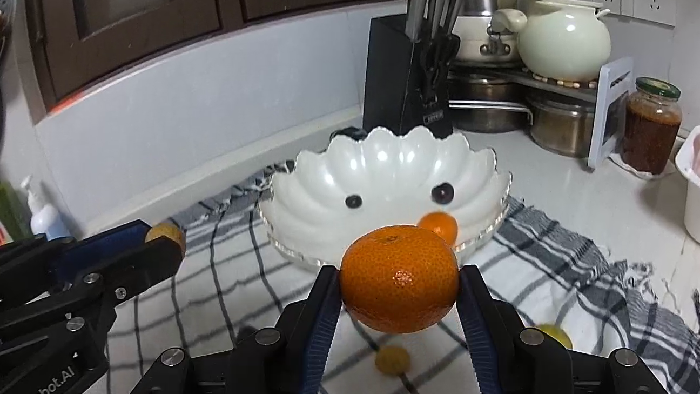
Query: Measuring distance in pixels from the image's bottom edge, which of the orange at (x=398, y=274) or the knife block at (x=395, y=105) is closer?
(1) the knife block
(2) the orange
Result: (2)
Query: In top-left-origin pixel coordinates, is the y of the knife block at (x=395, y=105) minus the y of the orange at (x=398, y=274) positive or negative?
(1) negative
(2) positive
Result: (1)
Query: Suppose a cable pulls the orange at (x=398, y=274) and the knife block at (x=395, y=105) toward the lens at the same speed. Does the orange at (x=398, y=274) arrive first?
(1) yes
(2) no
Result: (1)
